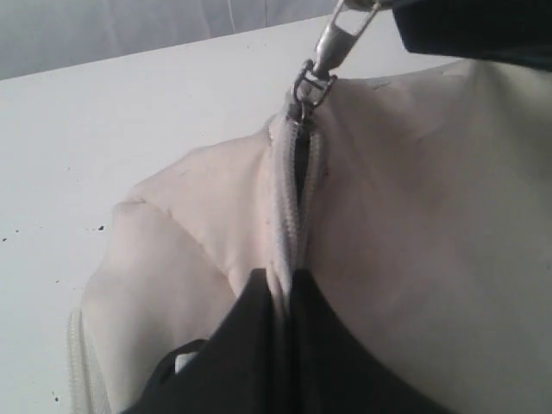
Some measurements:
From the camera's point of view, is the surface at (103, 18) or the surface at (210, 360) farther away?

surface at (103, 18)

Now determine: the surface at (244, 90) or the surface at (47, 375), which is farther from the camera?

surface at (244, 90)

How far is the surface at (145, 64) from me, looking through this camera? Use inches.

19.6

